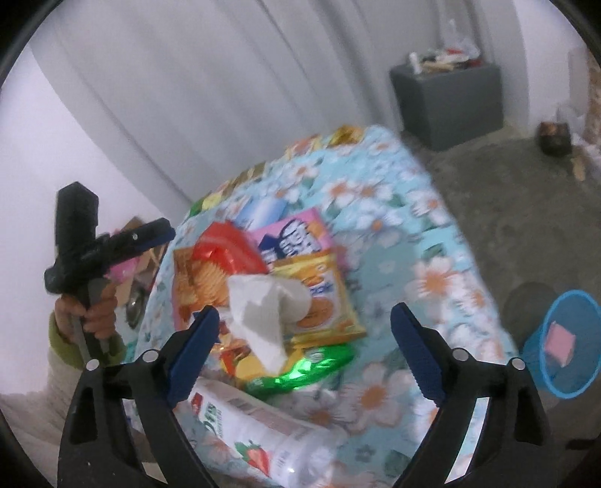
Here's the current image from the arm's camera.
### How far does pixel (x=404, y=386) lie from the point of view of this shot, in cm?
About 15.1 cm.

### Which of the crumpled tissue at (x=263, y=311) or pixel (x=163, y=266) is the shorter distance from the camera?
The crumpled tissue at (x=263, y=311).

### camera to pixel (x=307, y=242) distance pls
Use cm.
About 27.1 cm.

### State how much farther from the camera pixel (x=303, y=62) is than pixel (x=357, y=236). Use cm.
About 52.4 cm.

### For pixel (x=424, y=240) and pixel (x=253, y=50), which is farther from the camera?
Pixel (x=253, y=50).

### How far is pixel (x=424, y=240) located from the crumpled tissue at (x=263, y=311), in cm?
About 17.7 cm.

